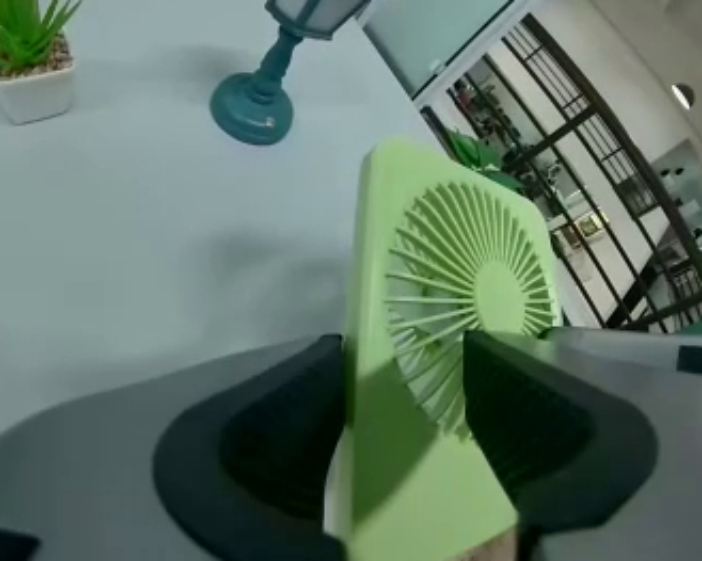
Q: Depth of the fan near x=438, y=346 from the viewer (metres)?
A: 0.114m
Q: Depth comparison between the spot at x=658, y=30 and the spot at x=513, y=414: which is farther?
A: the spot at x=658, y=30
Q: Estimate, in the real 3D scene, the distance from the spot at x=246, y=120 to the spot at x=447, y=118. (in metres)
A: 2.063m
Q: distance camera the spot at x=447, y=118
(in metres)
A: 1.912m
Q: Compute the depth of the spot at x=225, y=88 in camera coordinates. (in metres)
A: 0.231m
